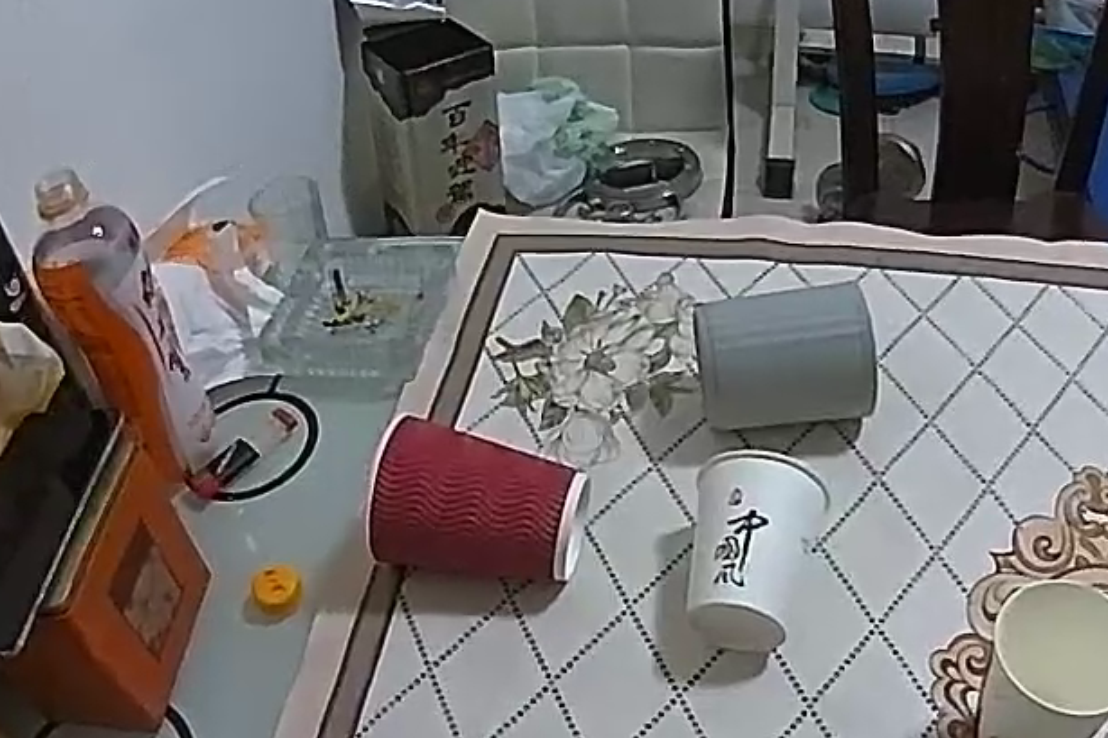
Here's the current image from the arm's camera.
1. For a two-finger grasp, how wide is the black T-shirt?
There isn't a black T-shirt in this view.
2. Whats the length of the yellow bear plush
There isn't a yellow bear plush in this view.
3. Measure the width of the lettered cup from the image.
Looks like 6.0 centimetres.
